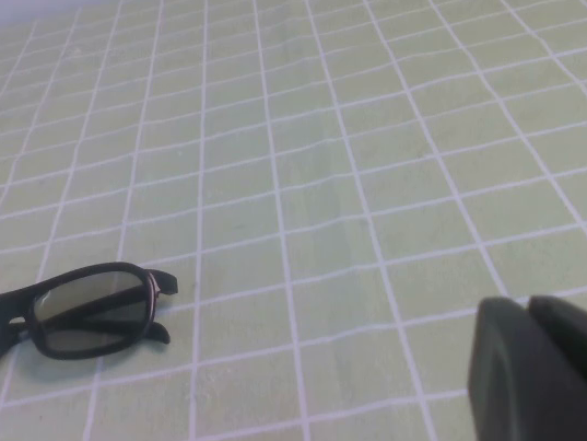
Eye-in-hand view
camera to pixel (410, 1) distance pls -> 0.587 m
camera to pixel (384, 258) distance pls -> 0.344 m
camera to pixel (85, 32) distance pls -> 0.672 m
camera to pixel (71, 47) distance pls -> 0.649 m
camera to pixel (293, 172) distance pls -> 0.417 m
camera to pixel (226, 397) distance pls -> 0.293 m
